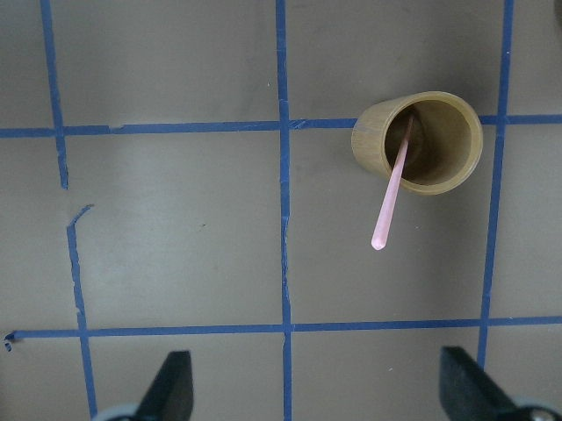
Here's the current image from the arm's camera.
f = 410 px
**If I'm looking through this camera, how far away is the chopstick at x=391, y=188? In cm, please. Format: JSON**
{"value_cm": 30.6}

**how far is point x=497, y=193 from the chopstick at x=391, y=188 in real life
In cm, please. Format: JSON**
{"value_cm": 22.6}

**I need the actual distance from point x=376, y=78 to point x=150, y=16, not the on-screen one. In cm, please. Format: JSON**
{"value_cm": 24.4}

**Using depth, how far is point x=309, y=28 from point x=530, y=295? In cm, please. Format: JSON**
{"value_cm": 40.1}

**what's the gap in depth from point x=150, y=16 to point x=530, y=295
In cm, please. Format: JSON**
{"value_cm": 6.6}

